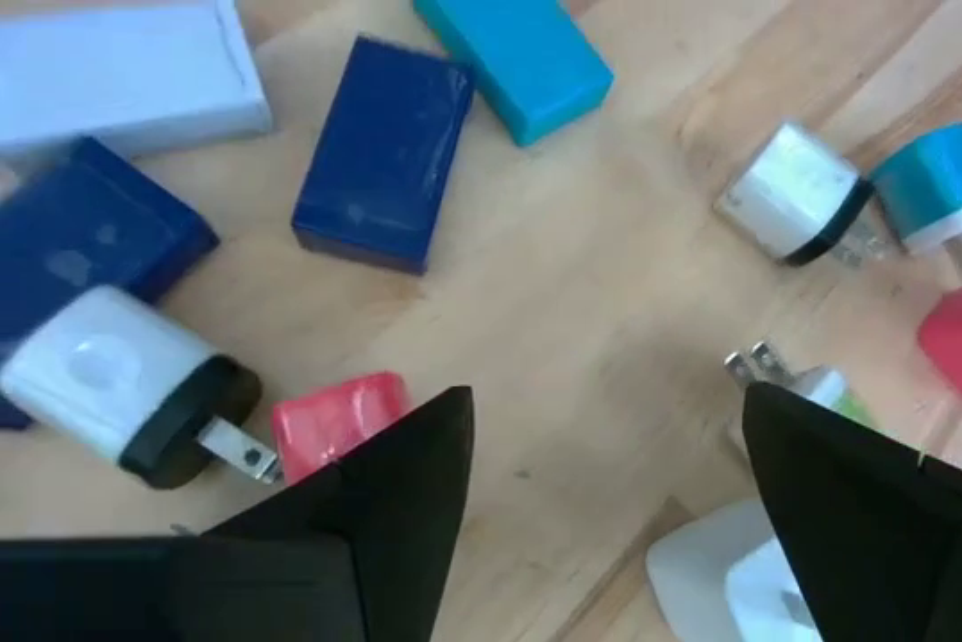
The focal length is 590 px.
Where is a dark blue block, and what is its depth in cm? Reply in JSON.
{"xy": [365, 215], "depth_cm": 14.8}
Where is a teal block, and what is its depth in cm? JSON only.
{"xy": [544, 77], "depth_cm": 17.3}
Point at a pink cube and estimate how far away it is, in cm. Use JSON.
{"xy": [326, 421], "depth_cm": 12.9}
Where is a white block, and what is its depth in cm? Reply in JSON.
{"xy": [127, 74], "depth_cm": 14.4}
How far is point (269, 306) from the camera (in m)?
0.15
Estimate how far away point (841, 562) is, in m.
0.08
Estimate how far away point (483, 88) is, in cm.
17.7
